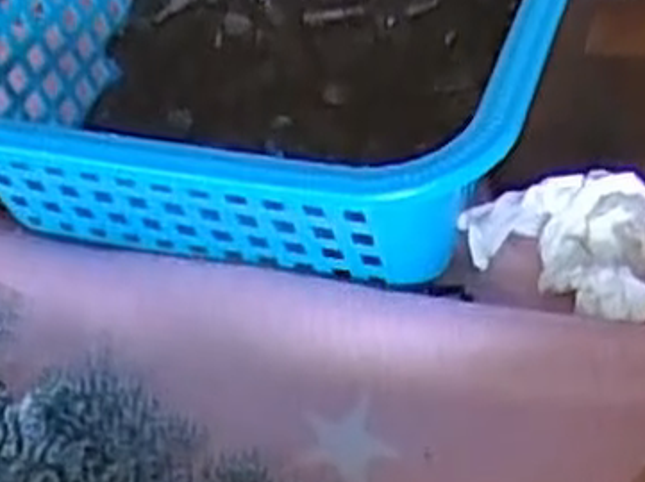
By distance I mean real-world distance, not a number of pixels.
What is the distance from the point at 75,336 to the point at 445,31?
18.2 cm

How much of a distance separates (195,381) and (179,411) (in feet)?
0.036

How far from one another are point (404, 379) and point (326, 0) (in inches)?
6.87

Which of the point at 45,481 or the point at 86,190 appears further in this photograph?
the point at 86,190

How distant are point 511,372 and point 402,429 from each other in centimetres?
3.7

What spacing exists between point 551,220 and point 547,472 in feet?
0.291

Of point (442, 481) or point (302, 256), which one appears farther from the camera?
point (302, 256)

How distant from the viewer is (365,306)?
1.315 feet

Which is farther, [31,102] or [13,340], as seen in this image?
[31,102]

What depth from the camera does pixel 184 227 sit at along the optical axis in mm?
418

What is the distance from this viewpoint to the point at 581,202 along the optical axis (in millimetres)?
406

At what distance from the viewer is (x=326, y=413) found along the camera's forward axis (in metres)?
0.387

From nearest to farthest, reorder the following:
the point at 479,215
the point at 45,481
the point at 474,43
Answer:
the point at 45,481, the point at 479,215, the point at 474,43

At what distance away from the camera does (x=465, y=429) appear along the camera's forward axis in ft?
1.229

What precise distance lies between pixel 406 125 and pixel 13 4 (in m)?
0.154

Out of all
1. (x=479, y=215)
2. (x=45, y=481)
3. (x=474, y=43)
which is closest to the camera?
(x=45, y=481)

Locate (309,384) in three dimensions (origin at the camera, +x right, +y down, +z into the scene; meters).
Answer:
(-0.004, 0.045, 0.391)

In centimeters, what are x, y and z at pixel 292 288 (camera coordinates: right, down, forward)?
(-1.0, 1.5, 41.0)

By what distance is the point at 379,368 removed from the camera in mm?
387

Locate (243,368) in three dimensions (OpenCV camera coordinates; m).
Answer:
(-0.025, 0.040, 0.397)

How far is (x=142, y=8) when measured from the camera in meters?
0.511

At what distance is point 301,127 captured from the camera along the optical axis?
1.552 feet

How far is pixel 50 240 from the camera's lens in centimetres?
45.2
